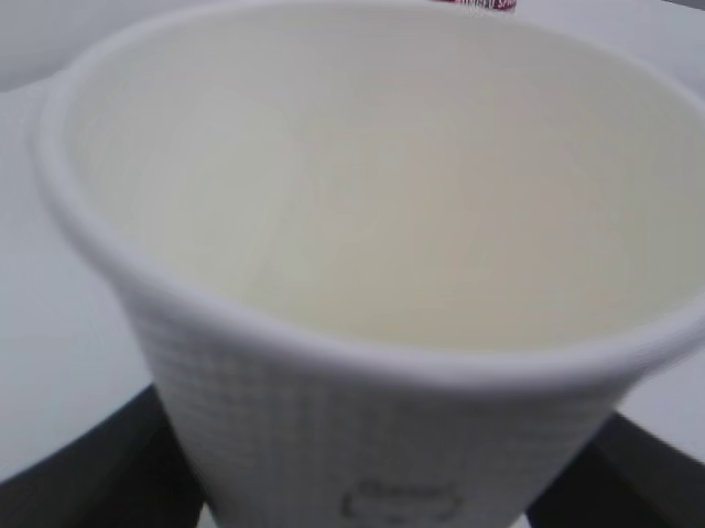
Measured from the camera, the spot at pixel (609, 25) is 50.9cm away.
Comparing the spot at pixel (65, 272) with the spot at pixel (164, 448), the nearer to the camera is the spot at pixel (164, 448).
The distance from the camera to the spot at pixel (134, 21) comes out to 42.4cm.
The spot at pixel (1, 111) sits 34.7cm from the camera.
Measured point to point, the spot at pixel (164, 448) and the spot at pixel (134, 21) are 42.3cm apart.
